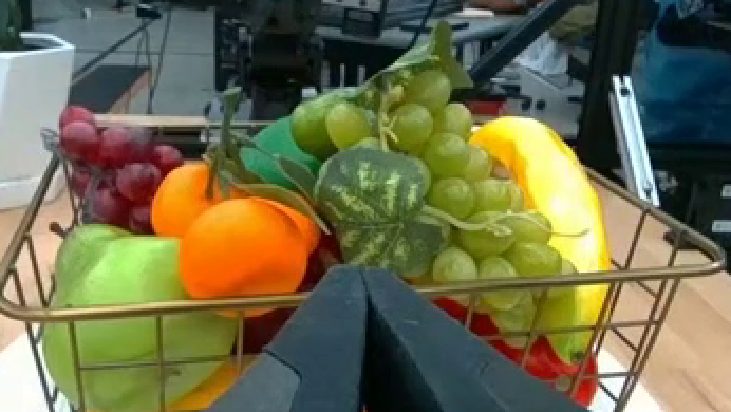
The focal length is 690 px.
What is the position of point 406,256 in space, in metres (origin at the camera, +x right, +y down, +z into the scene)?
(0.015, 0.019, 0.262)

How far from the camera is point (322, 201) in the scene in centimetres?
26.6

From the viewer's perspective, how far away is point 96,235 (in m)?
0.268

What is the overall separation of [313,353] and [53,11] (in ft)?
18.716

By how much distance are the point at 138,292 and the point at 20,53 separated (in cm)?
39.6

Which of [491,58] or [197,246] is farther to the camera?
[491,58]

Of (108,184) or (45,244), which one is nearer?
(108,184)

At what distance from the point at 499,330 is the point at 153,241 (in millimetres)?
142

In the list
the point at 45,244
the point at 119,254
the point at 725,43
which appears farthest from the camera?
the point at 725,43

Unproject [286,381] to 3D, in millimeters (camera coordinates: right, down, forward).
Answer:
(-8, 18, 69)

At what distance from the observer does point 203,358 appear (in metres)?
0.236

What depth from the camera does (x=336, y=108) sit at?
0.912ft

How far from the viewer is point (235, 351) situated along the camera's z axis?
0.788 feet

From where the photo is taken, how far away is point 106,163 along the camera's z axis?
327 mm

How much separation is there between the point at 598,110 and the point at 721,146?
188 mm

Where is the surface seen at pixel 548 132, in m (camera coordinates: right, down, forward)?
(0.096, -0.039, 0.373)

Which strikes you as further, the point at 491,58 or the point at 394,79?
the point at 491,58

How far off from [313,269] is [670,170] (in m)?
0.671

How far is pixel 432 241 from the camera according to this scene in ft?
0.864

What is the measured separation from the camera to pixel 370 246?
0.260 meters

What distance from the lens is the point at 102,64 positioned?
15.986 ft

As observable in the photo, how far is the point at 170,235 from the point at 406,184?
10.5 centimetres

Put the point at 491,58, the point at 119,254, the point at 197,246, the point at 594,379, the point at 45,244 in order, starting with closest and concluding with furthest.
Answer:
the point at 197,246 → the point at 119,254 → the point at 594,379 → the point at 45,244 → the point at 491,58
